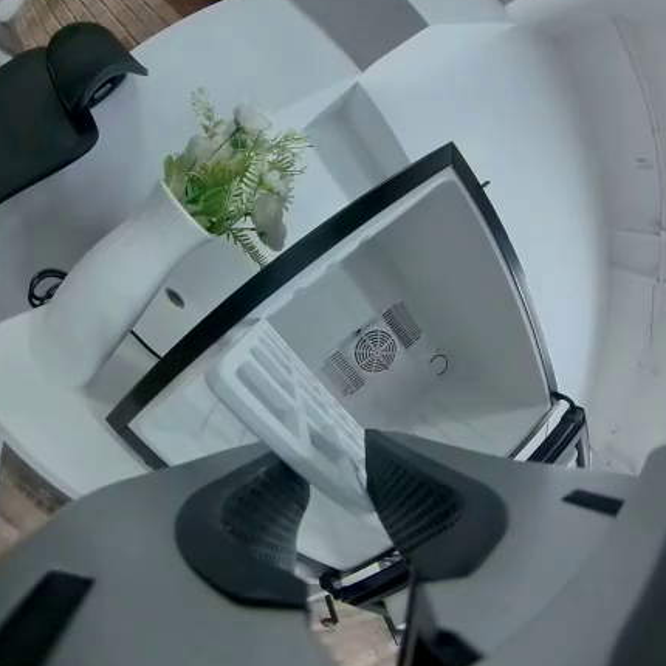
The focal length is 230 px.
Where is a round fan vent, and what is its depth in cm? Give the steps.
Pixel: (378, 347)
Edges: (375, 330), (375, 370)
Size in pixels = 370 − 330 = 40 px
Actual size ≈ 7.7 cm
Depth = focal length × actual size ÷ size in pixels = 230 × 7.7 ÷ 40 = 44.3 cm
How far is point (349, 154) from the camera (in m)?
0.61
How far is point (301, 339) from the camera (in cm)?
40.3
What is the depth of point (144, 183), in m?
0.35
